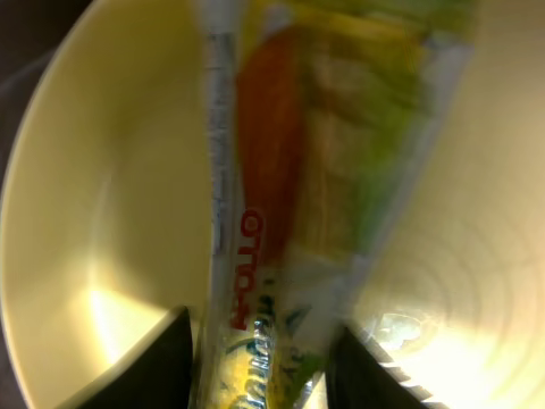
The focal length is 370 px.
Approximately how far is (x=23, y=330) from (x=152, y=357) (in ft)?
0.167

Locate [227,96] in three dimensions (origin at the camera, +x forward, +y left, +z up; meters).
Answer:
(0.083, 0.010, 0.025)

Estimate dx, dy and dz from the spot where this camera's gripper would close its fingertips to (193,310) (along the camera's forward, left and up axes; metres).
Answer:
(0.008, 0.017, 0.004)

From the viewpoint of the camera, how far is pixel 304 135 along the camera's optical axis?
8.3cm

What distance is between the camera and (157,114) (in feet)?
0.301

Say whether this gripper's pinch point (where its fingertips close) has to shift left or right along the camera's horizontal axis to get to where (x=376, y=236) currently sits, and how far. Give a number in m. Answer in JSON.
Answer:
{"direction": "right", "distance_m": 0.031}

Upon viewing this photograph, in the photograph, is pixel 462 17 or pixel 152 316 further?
pixel 152 316

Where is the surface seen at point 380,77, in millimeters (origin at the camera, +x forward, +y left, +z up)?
(84, -24, 28)

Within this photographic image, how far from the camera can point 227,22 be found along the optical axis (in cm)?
8.4

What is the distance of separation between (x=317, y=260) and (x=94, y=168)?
0.198 feet

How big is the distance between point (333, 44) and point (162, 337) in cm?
7.2

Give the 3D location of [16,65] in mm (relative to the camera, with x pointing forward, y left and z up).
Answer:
(95, 69, 38)

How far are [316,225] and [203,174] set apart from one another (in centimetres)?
3.2

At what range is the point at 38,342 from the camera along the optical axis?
0.310 feet

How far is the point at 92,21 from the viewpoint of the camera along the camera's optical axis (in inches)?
2.86

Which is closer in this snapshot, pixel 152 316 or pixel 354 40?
pixel 354 40

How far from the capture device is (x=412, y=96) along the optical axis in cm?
8.6

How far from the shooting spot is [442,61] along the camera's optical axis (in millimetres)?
83

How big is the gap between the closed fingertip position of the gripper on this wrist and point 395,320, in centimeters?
3.8

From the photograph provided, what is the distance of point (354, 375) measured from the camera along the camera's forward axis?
6.2 cm

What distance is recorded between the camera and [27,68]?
95 millimetres

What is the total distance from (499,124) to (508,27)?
0.021 m
